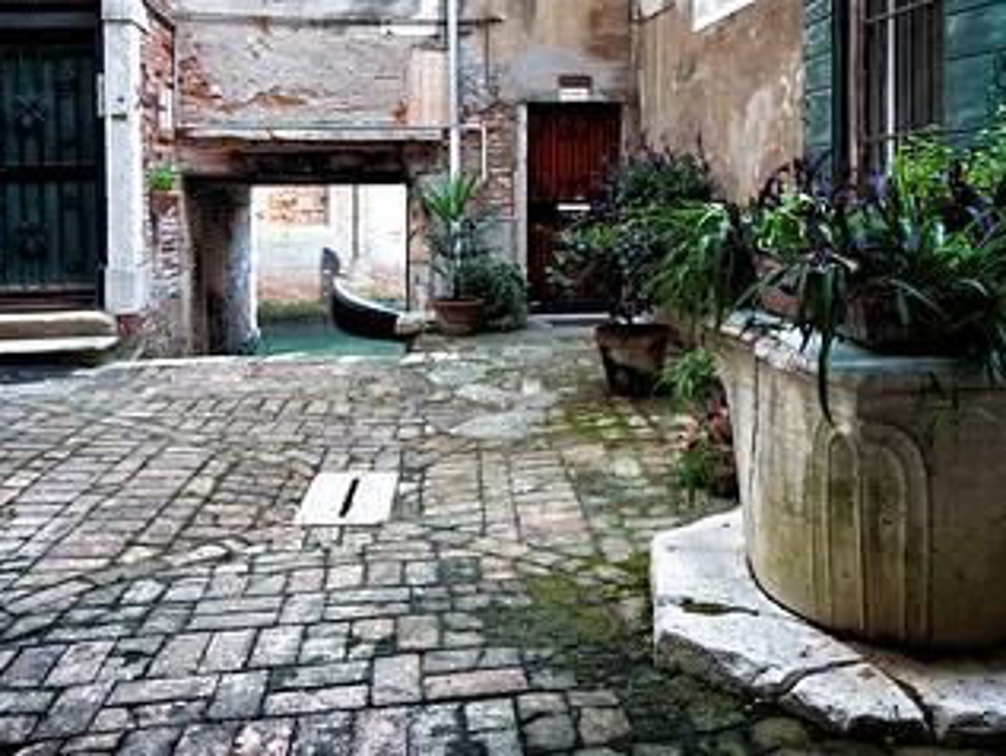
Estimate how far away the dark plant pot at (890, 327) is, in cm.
266.4
